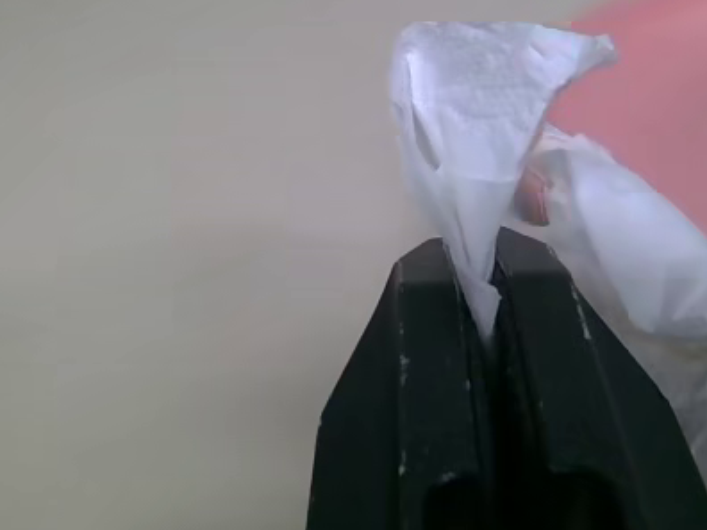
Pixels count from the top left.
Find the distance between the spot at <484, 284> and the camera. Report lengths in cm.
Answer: 7.5
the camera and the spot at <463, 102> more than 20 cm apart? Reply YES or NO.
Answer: NO
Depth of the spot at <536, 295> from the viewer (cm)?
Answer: 7.1
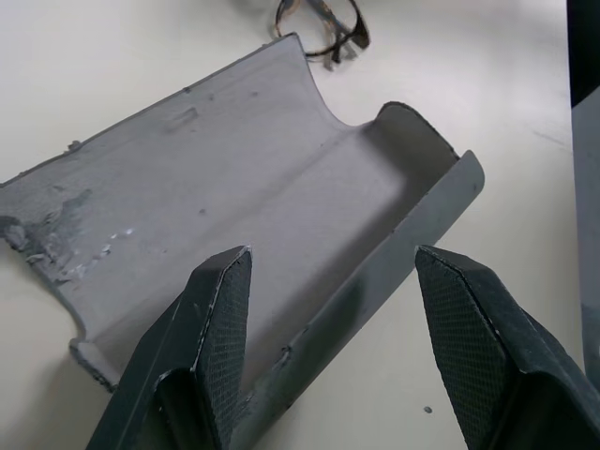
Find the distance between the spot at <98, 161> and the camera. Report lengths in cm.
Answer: 14.8
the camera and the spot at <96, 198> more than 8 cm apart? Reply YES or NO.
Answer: YES
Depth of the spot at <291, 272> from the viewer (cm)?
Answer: 14.9
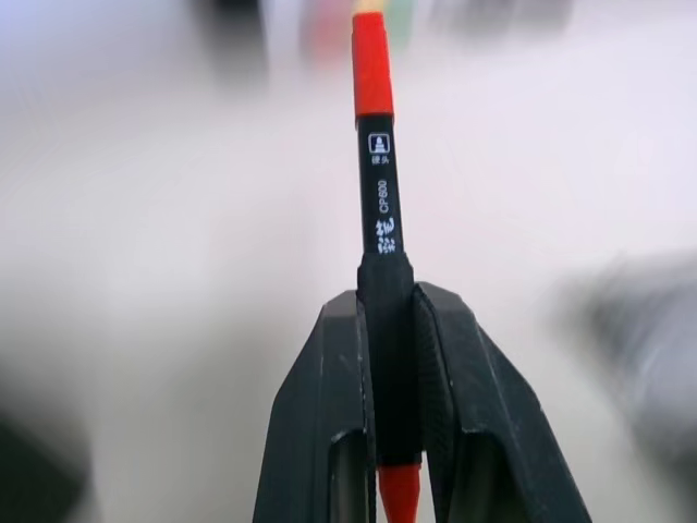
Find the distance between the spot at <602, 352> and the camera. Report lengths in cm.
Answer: 18.3
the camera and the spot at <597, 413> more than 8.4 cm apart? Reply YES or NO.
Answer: YES
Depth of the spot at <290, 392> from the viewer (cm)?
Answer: 6.6
